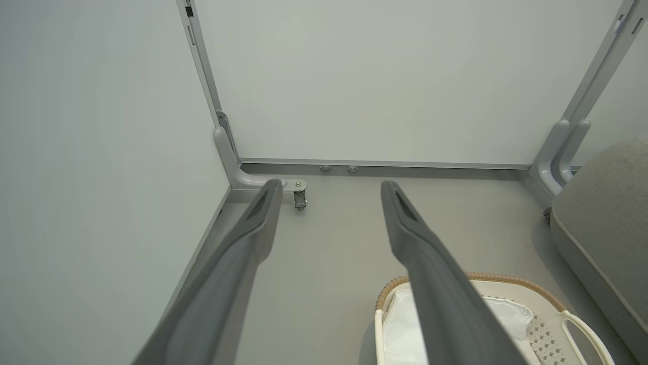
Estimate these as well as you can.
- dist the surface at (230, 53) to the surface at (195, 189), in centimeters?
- about 33.6 cm
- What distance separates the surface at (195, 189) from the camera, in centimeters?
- about 51.3 cm
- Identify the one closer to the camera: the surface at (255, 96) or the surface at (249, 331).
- the surface at (249, 331)
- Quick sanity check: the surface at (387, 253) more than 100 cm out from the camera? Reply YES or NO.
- NO
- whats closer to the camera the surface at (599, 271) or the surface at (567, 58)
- the surface at (599, 271)
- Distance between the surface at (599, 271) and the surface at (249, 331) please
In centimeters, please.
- about 68.1 cm
